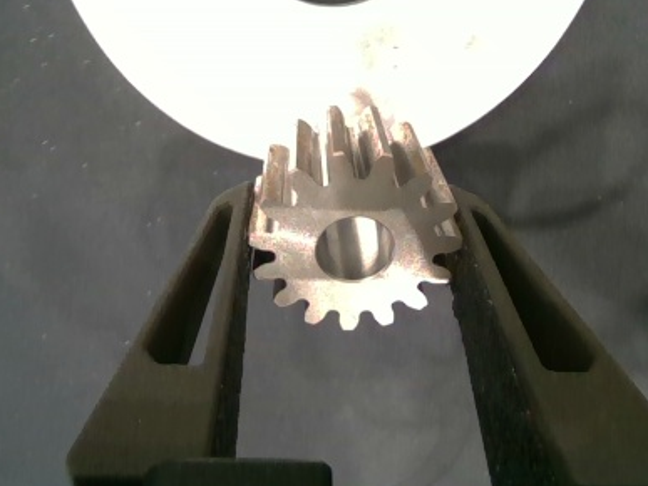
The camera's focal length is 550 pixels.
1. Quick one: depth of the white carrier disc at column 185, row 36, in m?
0.14 metres
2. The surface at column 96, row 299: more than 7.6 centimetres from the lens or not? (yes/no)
yes
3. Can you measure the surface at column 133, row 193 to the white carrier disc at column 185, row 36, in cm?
5 centimetres
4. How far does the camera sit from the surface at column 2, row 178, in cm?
16 centimetres
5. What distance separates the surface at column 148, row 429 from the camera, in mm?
67 millimetres
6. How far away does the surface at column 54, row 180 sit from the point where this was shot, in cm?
16 centimetres
